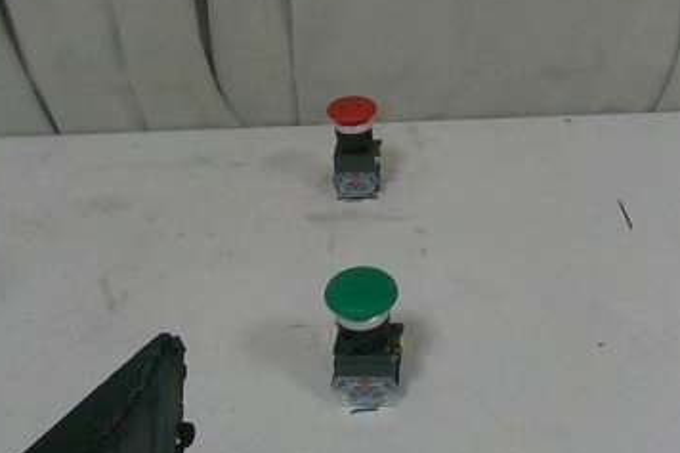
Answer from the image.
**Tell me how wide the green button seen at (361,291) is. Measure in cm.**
3.7cm

